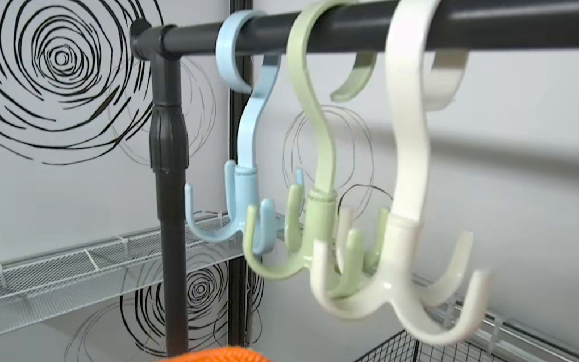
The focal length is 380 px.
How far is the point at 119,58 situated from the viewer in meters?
0.60

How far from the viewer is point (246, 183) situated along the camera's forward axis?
9.37 inches

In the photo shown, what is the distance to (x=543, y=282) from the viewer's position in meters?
0.44

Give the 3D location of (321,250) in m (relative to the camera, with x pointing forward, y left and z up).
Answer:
(0.160, -0.012, -0.028)

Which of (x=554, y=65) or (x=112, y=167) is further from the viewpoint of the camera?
(x=112, y=167)

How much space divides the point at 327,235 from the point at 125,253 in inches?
20.48

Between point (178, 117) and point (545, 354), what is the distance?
42.1 centimetres

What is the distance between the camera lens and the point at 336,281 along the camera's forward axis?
0.17m

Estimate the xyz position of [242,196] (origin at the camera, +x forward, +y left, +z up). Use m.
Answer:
(0.238, 0.031, -0.010)

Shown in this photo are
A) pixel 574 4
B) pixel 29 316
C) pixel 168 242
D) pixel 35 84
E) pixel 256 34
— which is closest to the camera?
pixel 574 4

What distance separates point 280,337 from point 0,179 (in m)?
0.60

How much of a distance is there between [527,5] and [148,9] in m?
0.61

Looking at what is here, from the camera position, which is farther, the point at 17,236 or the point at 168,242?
the point at 17,236

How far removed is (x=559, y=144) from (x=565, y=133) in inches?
0.41

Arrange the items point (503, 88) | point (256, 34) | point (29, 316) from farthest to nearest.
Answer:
point (29, 316), point (503, 88), point (256, 34)

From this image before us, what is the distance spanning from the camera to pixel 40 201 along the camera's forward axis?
55.0 centimetres

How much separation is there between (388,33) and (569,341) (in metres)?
0.43

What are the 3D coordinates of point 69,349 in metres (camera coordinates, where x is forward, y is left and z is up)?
(0.625, 0.401, -0.284)

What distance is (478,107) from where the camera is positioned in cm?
46.3

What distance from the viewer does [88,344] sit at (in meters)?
0.65

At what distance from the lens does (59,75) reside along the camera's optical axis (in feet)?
1.78

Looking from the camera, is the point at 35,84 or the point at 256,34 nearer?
the point at 256,34

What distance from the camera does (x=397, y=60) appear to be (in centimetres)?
14.2
